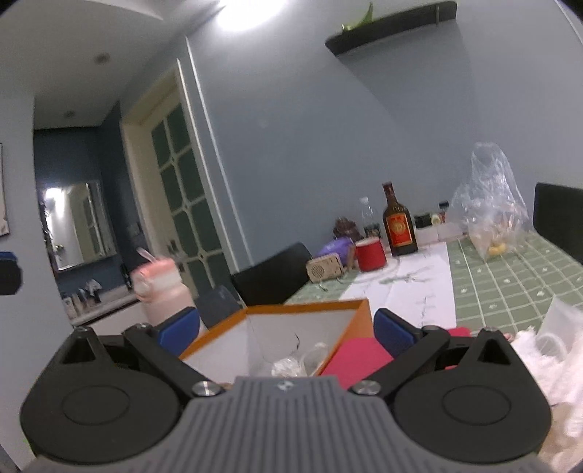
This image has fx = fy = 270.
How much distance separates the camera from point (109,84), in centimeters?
146.2 centimeters

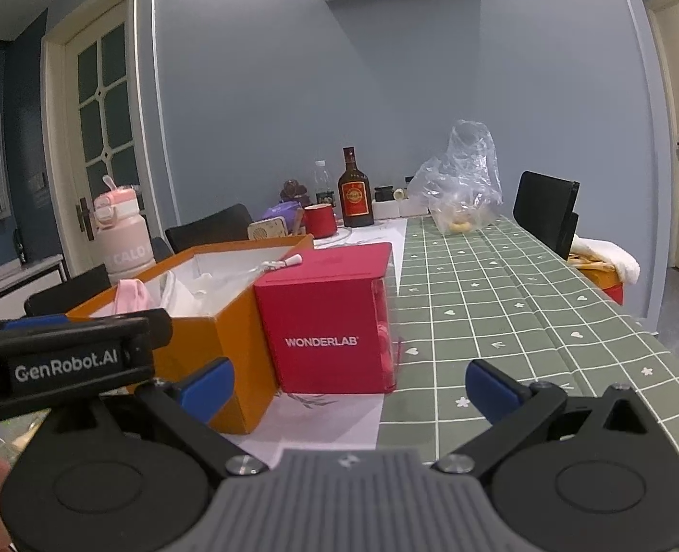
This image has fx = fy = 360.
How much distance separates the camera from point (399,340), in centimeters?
41.8 centimeters

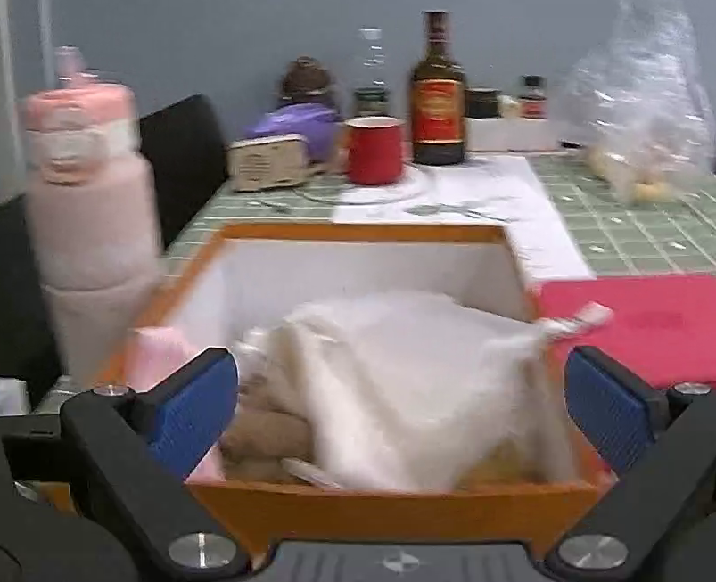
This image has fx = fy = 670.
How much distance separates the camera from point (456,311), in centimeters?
37.1 centimeters

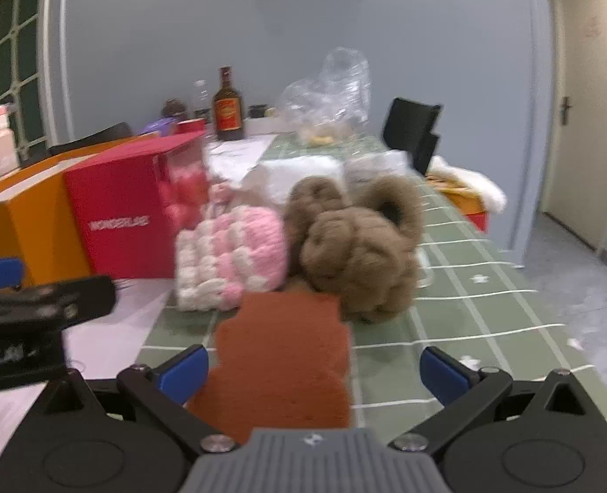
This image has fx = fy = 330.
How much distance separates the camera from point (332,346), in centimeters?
16.1 centimeters

